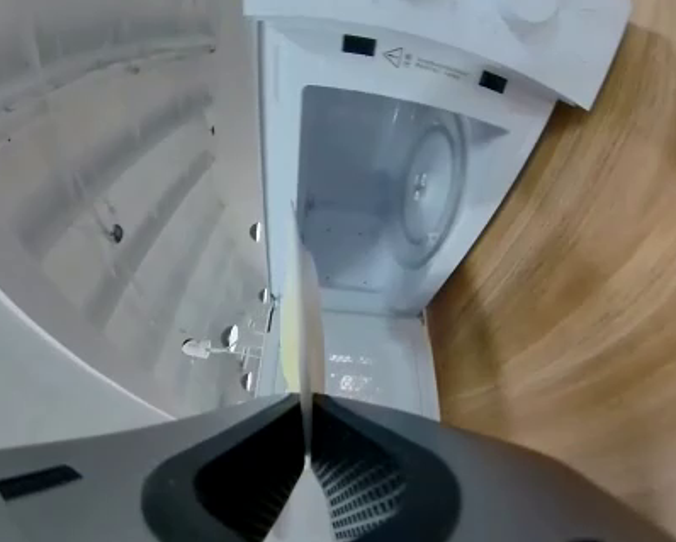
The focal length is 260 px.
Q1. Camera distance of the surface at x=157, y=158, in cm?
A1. 332.2 centimetres

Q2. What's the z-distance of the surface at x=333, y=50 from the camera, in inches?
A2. 5.5 inches

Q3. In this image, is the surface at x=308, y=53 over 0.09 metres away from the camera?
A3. Yes

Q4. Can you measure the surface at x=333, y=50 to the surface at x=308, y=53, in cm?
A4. 1.7 centimetres

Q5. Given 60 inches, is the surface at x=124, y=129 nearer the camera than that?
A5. No

